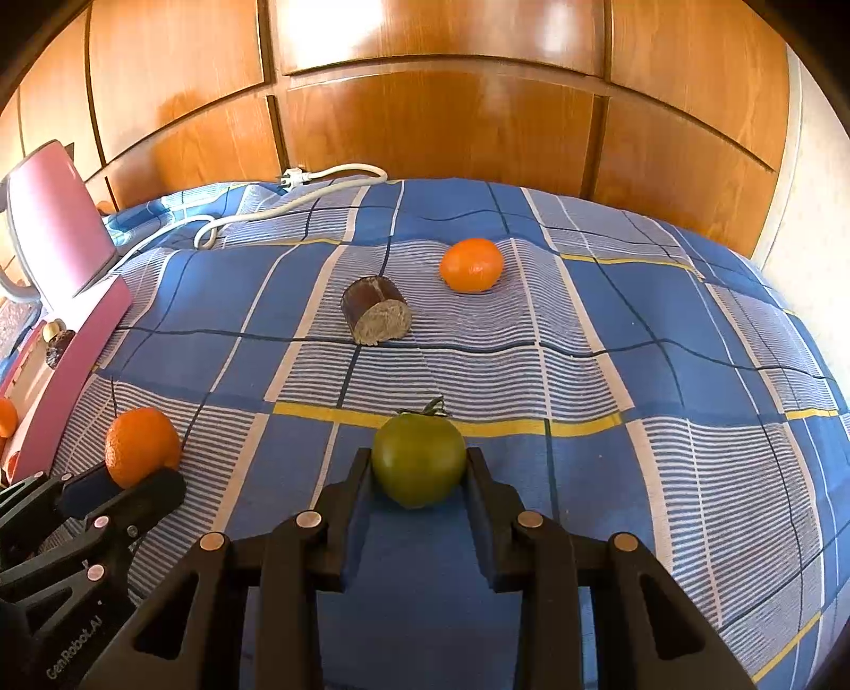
<question>With the gripper fingers opening to 2 cm, is the green fruit located at (417, 451) too wide to fit between them?</question>
<answer>Yes</answer>
<question>Down or up in the picture: which way must the small orange fruit located at (470, 267) go to end up at the green fruit located at (417, 451)?</question>
<answer>Down</answer>
<question>Taking the green fruit located at (417, 451) as the reference, is the small orange fruit located at (470, 267) farther or closer from the camera's point of view?</question>
<answer>Farther</answer>
